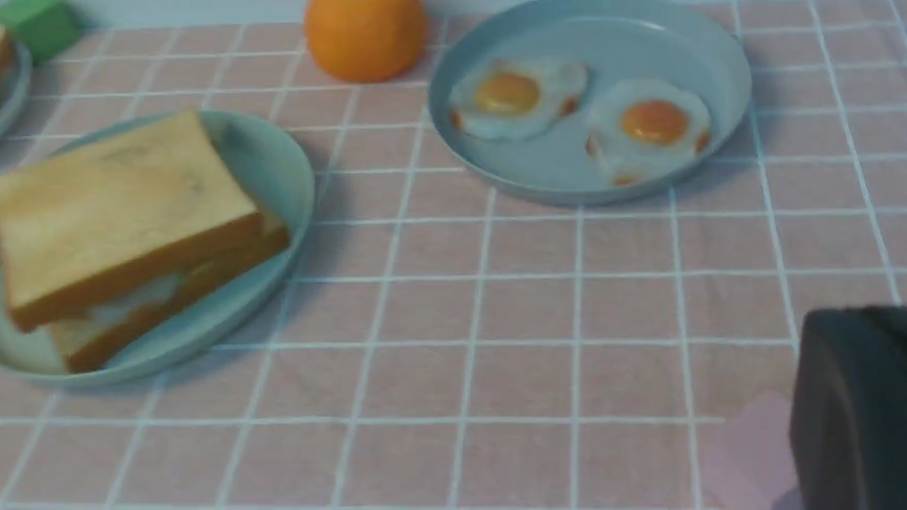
**Question:** Counting items across the picture from one side, which side, left or right, should you count from for the fried egg at pixel (515, 94) to be counted before the sandwich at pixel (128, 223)? Format: JSON
**Answer:** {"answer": "right"}

**Question:** Suppose the image is mirrored top-to-bottom; is the fried egg at pixel (515, 94) then positioned higher in it than the sandwich? Format: JSON
**Answer:** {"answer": "no"}

**Question:** If the arm was aimed at the fried egg at pixel (515, 94) but stopped at the sandwich, on which side of its target did it miss, right or left? Format: JSON
**Answer:** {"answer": "left"}

**Question:** Suppose the image is a map with north at the top. Is the sandwich north of the fried egg at pixel (515, 94)? Format: JSON
**Answer:** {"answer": "no"}

